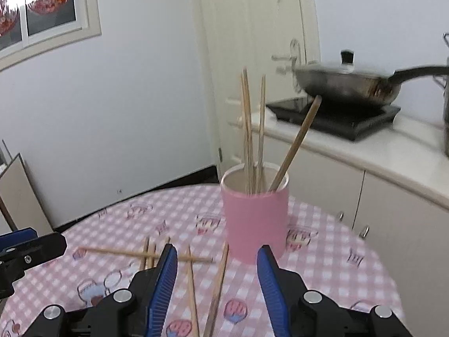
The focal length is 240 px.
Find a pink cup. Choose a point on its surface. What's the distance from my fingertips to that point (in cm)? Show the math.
Where the fingertips would meet: at (217, 257), depth ≈ 12.9 cm
Pink cup: at (256, 220), depth ≈ 26.4 cm
Forward = object depth − fingertip depth = 26.4 − 12.9 = 13.5 cm
Right of the fingertips ≈ 4.4 cm
Down from the fingertips ≈ -0.3 cm
Straight-line distance = √(forward² + right² + down²) = √(13.5² + 4.4² + (-0.3)²) = 14.2 cm
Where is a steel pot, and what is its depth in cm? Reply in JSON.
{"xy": [340, 83], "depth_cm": 47.0}
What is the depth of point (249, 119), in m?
0.308
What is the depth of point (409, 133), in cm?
48.0
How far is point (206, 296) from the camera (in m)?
0.270
